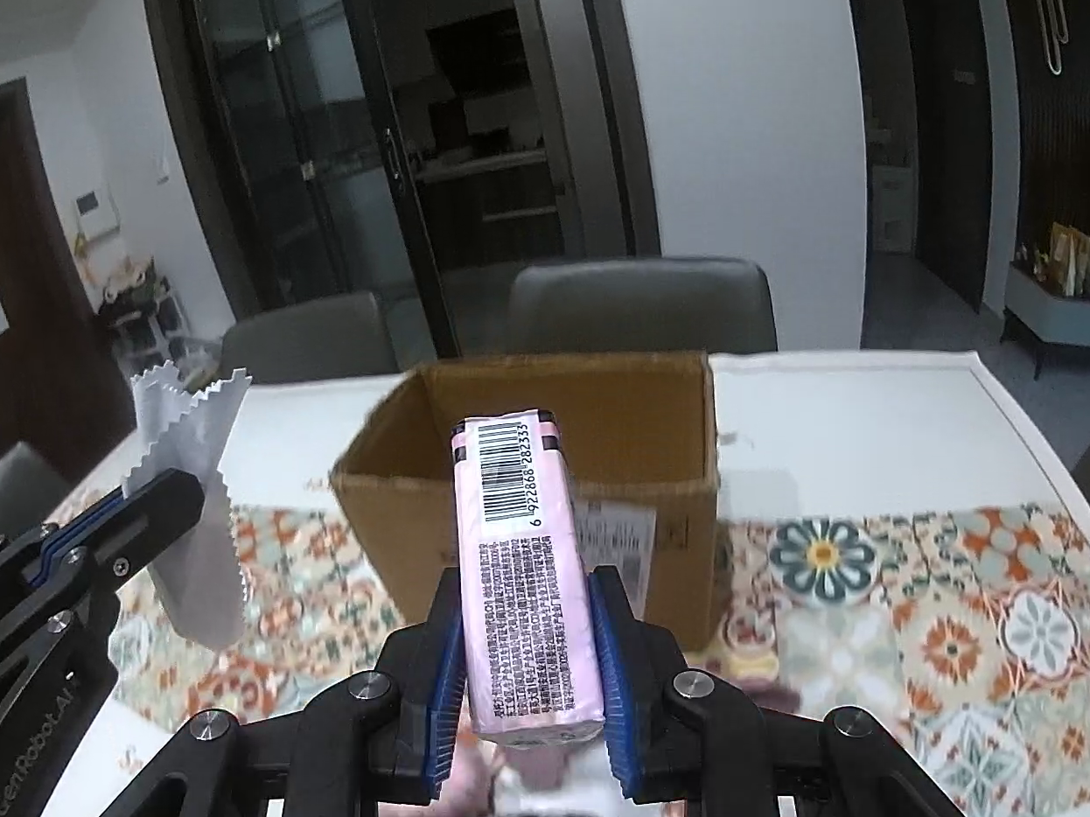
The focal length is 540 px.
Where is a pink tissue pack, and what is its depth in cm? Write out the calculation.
Pixel: (527, 622)
Edge pixels: (461, 584), (584, 573)
Size in pixels = √((584 - 461)² + (584 - 573)²) = 123 px
Physical size ≈ 2.4 cm
Depth = focal length · physical size / size in pixels = 540 · 2.4 / 123 = 10.5 cm
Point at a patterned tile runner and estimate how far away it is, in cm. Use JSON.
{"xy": [964, 673], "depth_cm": 25.0}
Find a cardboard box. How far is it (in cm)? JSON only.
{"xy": [633, 420], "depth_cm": 39.5}
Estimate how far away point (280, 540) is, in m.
0.518
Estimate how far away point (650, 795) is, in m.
0.063
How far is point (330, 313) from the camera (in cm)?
82.6
